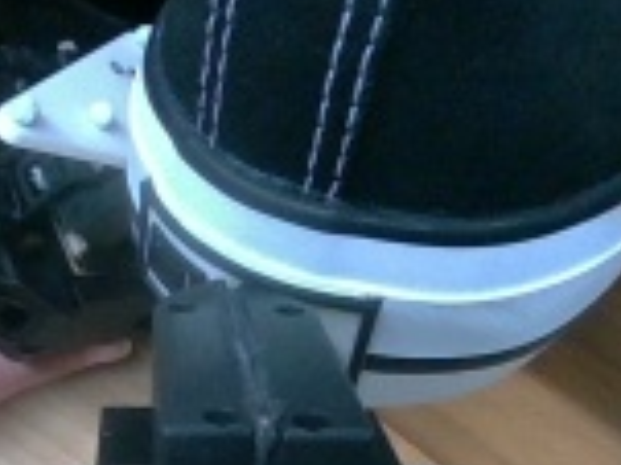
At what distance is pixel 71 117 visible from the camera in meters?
0.222

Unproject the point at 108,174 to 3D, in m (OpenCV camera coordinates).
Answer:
(-0.059, -0.017, 0.257)

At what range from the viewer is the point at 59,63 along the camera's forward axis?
273mm

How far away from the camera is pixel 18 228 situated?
257 millimetres

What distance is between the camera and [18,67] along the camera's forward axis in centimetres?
26.3

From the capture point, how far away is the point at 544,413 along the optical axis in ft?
1.162

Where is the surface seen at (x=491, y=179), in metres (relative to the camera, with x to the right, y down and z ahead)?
(0.022, -0.007, 0.124)

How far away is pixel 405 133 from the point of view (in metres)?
0.110

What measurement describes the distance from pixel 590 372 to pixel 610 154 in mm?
250

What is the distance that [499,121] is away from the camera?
0.124 metres

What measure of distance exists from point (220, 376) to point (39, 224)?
187mm

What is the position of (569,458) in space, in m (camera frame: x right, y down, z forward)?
(0.093, 0.084, 0.344)

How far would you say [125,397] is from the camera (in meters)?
0.341

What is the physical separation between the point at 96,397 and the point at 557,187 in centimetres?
24.5

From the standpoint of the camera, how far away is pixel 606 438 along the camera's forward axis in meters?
0.350

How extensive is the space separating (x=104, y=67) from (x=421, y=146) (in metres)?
0.163
